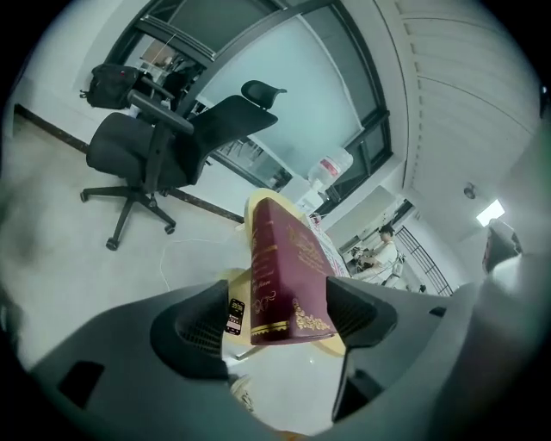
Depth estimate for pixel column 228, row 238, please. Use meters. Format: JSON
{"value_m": 1.122}
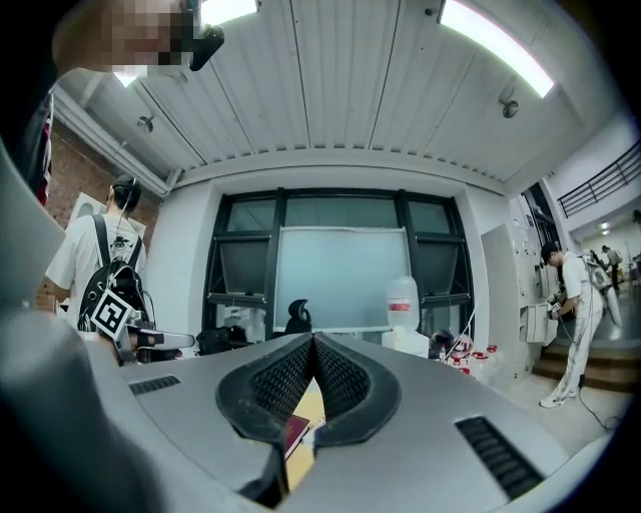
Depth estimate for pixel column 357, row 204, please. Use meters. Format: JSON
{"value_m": 2.016}
